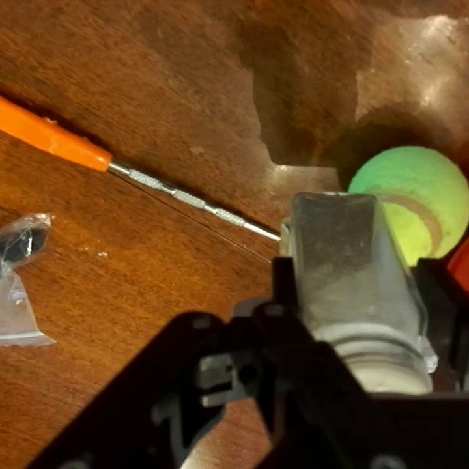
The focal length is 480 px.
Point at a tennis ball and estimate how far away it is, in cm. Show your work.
Pixel: (414, 180)
Endpoints: (382, 152), (456, 244)
Apparent span = √((456 − 382)² + (244 − 152)²) = 118 px
Real span ≈ 5.9 cm
Distance from the camera = focal length × real span ÷ apparent span = 480 × 5.9 ÷ 118 = 24.0 cm
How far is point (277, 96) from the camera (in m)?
0.253
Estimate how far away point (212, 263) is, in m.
0.315
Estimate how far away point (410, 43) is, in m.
0.239
